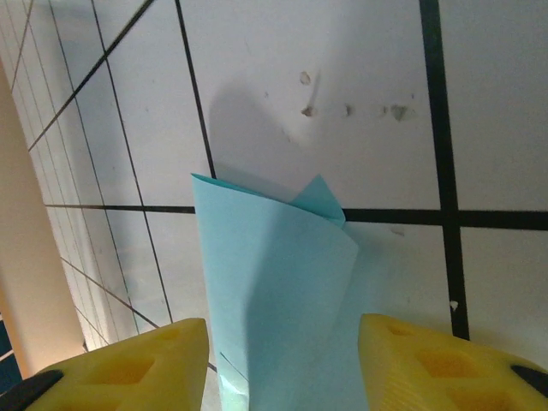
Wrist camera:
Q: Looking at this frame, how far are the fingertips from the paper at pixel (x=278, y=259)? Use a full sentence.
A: The paper at pixel (x=278, y=259) lies roughly 1.5 inches from the fingertips.
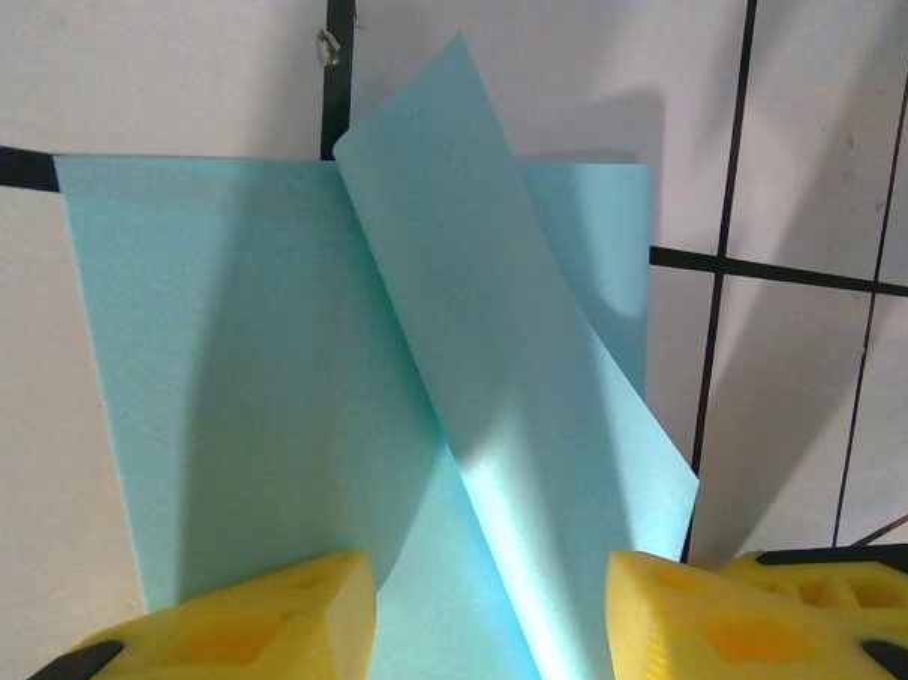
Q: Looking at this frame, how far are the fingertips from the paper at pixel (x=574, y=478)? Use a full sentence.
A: The paper at pixel (x=574, y=478) lies roughly 1.0 inches from the fingertips.
